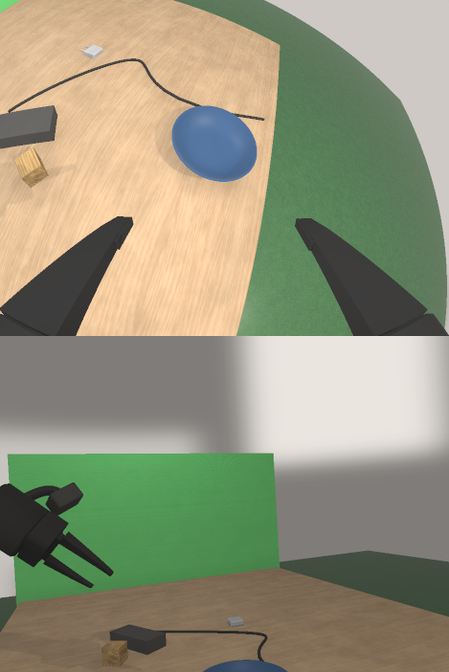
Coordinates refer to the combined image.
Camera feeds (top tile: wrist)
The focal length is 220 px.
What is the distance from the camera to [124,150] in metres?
0.326

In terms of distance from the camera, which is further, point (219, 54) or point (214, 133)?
point (219, 54)

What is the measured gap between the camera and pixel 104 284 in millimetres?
230

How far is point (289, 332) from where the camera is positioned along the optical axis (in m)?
0.910

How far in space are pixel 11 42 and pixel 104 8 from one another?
319 millimetres

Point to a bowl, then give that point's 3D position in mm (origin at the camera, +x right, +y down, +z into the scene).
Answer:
(214, 144), at (-19, -43, 393)

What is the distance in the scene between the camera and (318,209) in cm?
135.8

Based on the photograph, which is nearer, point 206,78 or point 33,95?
point 33,95

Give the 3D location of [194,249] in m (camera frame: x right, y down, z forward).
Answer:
(-0.044, 0.119, 0.300)

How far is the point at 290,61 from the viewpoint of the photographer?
2.230 m

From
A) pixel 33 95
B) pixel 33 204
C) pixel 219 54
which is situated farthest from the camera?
pixel 219 54

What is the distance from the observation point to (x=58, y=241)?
22.7 centimetres

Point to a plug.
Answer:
[92, 51]

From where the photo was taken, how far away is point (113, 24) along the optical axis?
46.7 centimetres

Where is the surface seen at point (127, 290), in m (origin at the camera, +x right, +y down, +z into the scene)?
(-0.127, 0.164, 0.238)

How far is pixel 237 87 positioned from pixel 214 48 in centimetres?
16.1

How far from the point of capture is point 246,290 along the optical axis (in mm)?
297

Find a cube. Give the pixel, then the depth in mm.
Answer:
[31, 168], 219 mm

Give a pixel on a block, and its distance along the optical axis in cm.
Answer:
(24, 127), 24.1 cm

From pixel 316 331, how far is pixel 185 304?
47.55 inches

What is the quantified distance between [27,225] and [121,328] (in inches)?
7.80
